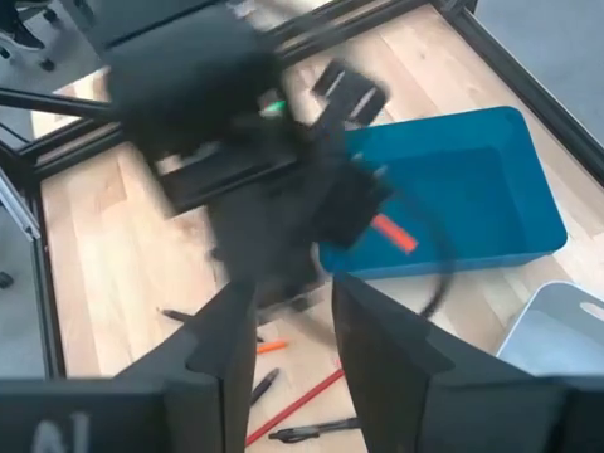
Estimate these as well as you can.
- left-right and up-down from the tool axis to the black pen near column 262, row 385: 1.3 centimeters left / 28.9 centimeters down
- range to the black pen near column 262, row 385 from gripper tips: 40.9 centimeters
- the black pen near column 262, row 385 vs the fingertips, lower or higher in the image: lower
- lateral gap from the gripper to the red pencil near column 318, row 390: 5.2 centimeters right
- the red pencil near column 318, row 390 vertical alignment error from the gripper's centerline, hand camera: 28.5 centimeters down
